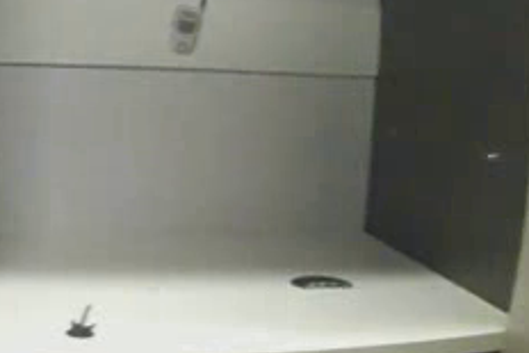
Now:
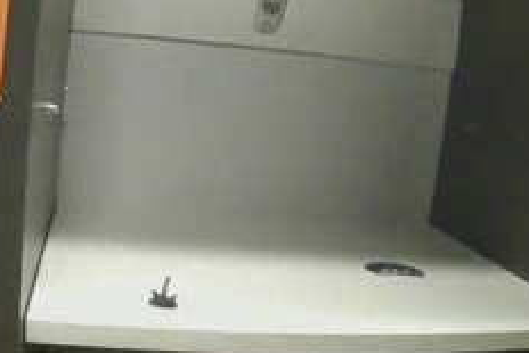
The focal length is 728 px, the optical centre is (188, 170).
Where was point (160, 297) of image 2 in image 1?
[78, 326]
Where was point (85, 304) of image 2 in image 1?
[4, 338]
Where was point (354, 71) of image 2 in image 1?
[273, 85]
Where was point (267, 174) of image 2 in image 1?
[192, 193]
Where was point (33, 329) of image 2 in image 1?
out of view
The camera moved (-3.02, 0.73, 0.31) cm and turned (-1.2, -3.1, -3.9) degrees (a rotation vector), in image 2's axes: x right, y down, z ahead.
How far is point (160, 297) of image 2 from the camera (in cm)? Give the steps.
In image 1: (78, 326)
Lens distortion: too large to triangulate
Depth by eye ≈ 40.4 cm
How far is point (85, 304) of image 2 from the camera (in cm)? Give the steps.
In image 1: (4, 338)
Lens distortion: too large to triangulate
Depth by eye ≈ 38.6 cm
